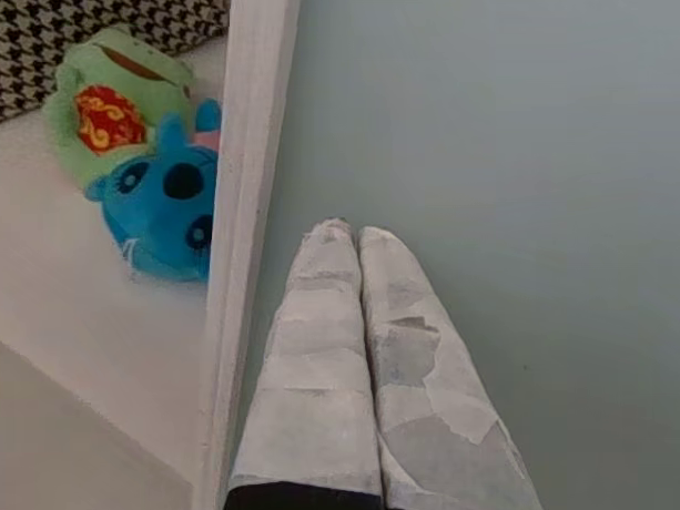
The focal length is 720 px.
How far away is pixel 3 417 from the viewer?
3.206 ft

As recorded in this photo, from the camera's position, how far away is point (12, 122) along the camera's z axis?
2.296 ft

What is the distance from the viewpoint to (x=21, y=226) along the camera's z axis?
0.609 metres

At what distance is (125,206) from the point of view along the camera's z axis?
1.827ft

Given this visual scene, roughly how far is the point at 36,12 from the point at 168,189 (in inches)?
9.12

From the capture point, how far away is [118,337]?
552 mm

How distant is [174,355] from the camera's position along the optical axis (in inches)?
21.73

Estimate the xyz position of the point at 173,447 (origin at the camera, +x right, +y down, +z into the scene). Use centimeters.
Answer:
(-11.9, 13.8, 49.6)

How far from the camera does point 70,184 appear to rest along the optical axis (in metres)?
0.656

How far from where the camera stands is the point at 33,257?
0.589 meters

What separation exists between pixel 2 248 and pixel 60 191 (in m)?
0.087

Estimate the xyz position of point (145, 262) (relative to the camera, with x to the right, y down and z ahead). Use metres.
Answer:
(-0.157, 0.006, 0.564)

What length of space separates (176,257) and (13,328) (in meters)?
0.139

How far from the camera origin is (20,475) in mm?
923

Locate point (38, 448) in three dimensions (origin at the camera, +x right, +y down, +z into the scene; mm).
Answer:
(-424, 272, 956)
